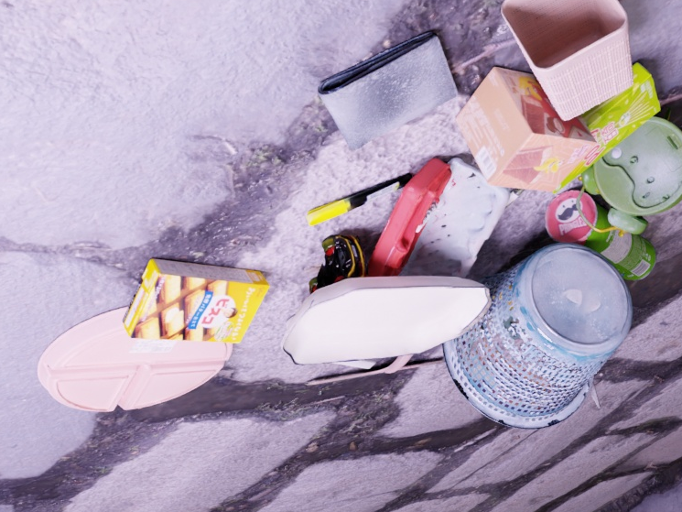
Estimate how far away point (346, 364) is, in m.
1.113
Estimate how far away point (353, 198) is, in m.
0.905
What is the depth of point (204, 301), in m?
0.908
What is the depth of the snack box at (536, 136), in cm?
84.9
